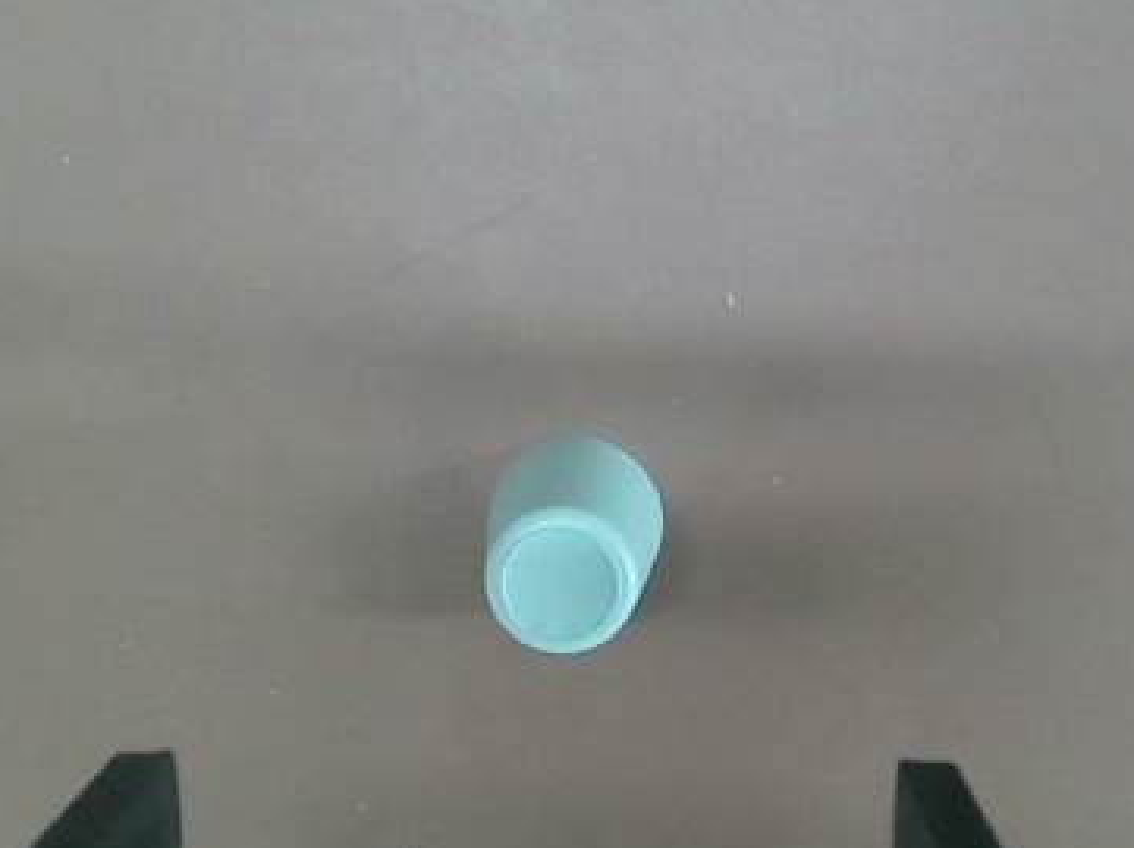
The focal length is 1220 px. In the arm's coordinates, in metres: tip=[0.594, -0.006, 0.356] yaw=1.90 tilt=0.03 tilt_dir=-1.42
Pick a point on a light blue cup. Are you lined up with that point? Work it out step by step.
Light blue cup: at (576, 513)
Where the gripper would land: (624, 394)
Error right in the image ≈ -0.015 m
Error up in the image ≈ -0.031 m
Image right, in the arm's axes = (cos(yaw), sin(yaw)) = (cos(1.90), sin(1.90)) = (-0.323, 0.946)
Image up, in the arm's axes = (-sin(yaw), cos(yaw)) = (-0.946, -0.323)
Move = error right * image right + error up * image up = -0.015 * (-0.323, 0.946) + (-0.031) * (-0.946, -0.323) = (0.034, -0.004) m
New position = tip + move = (0.594, -0.006) + (0.034, -0.004) = (0.628, -0.010) m
Length of the move = sqrt(0.034^2 + (-0.004)^2) = 0.034 m
Lined up (within 0.02 m)? 0.034 >= 0.02, so no
